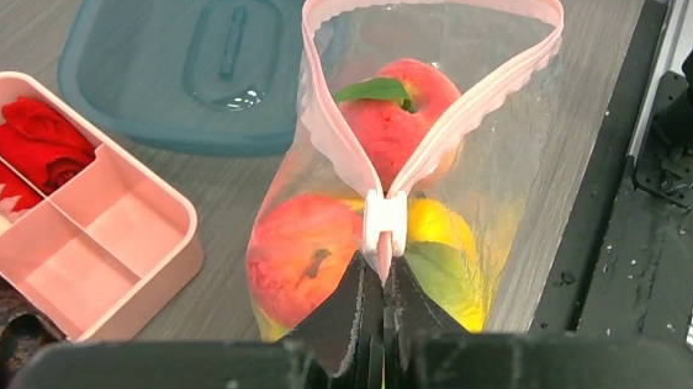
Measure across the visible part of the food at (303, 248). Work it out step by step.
True size ≈ 5.7 cm
Edges: (254, 297), (346, 206)
Size in the image = √((346 − 254)² + (297 − 206)²) = 129 px
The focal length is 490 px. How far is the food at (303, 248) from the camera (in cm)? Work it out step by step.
Depth = focal length × true size ÷ size in the image = 490 × 5.7 ÷ 129 = 21.7 cm
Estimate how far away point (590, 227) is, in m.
0.524
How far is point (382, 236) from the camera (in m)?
0.138
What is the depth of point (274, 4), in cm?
59.4
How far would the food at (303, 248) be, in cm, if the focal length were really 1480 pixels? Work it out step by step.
Depth = focal length × true size ÷ size in the image = 1480 × 5.7 ÷ 129 = 65.4 cm
